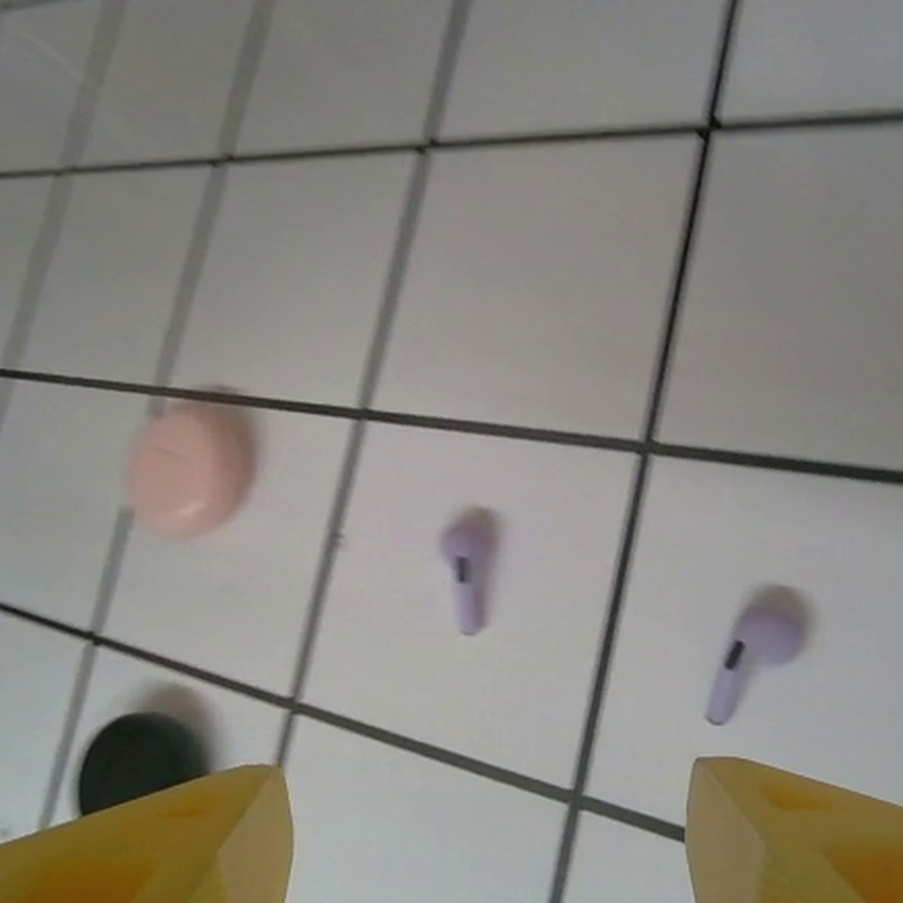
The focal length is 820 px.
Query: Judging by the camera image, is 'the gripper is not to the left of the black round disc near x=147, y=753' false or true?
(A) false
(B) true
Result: (B)
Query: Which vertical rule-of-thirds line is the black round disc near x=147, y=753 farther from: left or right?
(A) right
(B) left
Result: (A)
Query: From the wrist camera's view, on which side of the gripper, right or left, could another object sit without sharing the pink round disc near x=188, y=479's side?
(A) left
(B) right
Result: (B)
